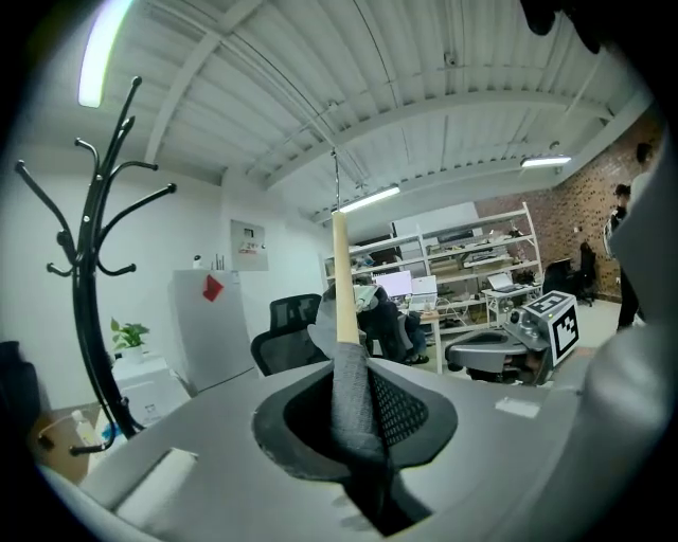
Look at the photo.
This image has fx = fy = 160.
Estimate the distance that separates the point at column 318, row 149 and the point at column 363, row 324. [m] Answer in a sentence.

Going straight from the point at column 318, row 149 to the point at column 363, row 324 covers 2.0 metres.

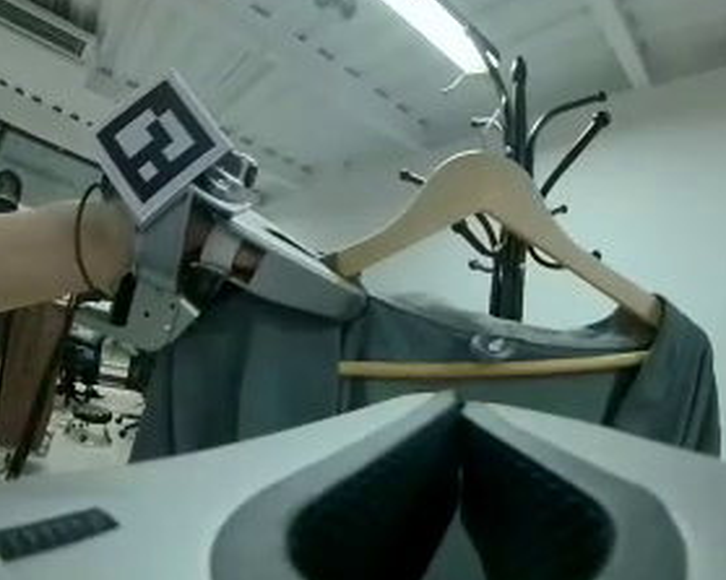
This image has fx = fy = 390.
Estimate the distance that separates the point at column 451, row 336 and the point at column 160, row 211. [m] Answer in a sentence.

Going straight from the point at column 451, row 336 to the point at column 160, row 211 covers 0.2 metres.

